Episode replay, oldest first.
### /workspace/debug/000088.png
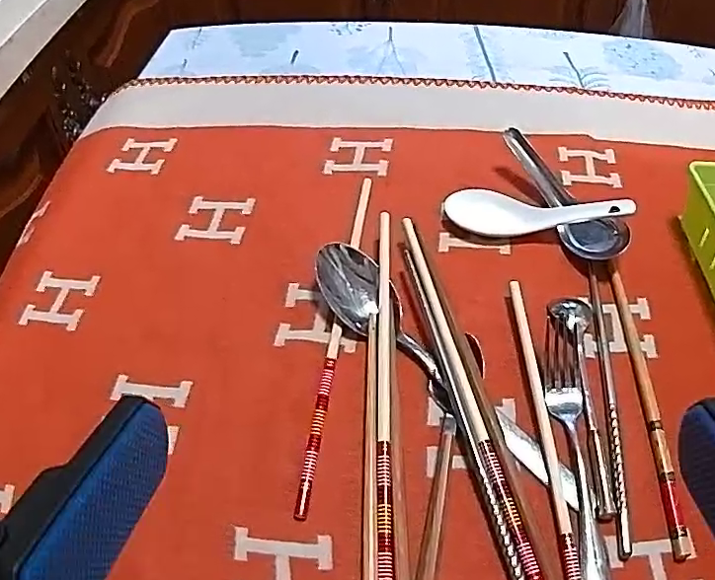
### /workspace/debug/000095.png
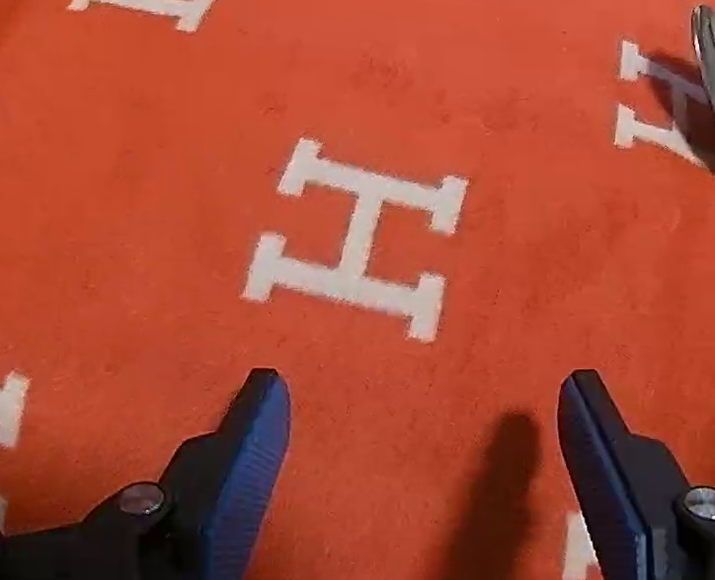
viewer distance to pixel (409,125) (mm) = 160
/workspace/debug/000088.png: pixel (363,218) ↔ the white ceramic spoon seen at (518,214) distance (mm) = 101
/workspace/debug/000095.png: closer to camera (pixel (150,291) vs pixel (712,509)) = pixel (712,509)
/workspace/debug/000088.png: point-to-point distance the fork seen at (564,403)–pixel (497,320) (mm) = 65
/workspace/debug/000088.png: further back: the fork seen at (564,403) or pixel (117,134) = pixel (117,134)
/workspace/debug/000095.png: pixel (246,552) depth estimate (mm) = 90
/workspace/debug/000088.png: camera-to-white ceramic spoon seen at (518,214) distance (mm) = 382
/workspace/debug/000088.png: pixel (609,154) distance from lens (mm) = 433
